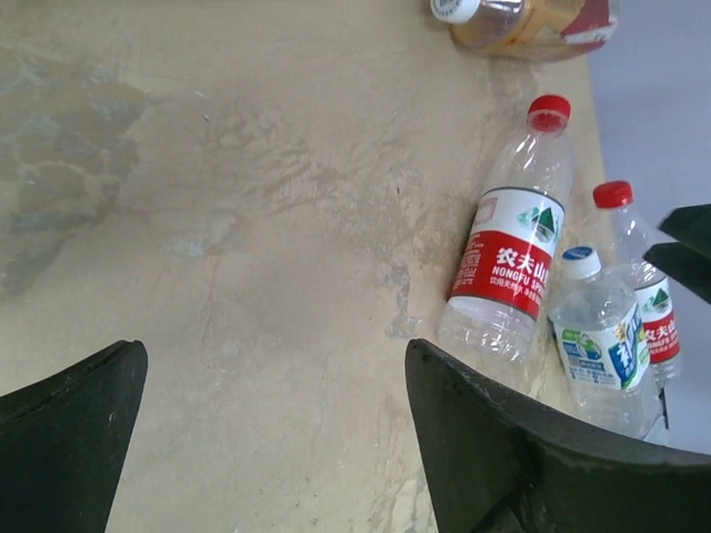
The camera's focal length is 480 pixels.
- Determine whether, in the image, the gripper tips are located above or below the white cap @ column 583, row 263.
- below
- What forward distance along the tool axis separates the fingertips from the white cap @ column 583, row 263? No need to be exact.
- ~203 millimetres
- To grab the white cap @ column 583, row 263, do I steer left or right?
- right
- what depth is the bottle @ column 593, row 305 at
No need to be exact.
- ~427 millimetres
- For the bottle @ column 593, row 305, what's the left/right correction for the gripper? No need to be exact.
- 274 millimetres to the right
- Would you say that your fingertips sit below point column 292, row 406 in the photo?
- no
